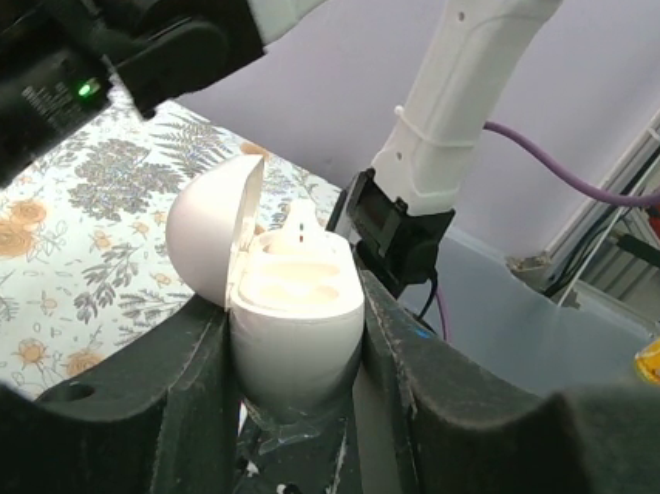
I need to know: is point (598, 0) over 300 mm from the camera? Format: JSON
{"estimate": true}
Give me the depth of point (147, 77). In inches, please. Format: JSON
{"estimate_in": 10.8}
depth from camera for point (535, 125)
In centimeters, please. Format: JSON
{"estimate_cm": 77.3}
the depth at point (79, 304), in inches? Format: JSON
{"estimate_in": 17.9}
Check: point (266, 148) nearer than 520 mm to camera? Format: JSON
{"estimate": false}
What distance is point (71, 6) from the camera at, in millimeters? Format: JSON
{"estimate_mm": 243}
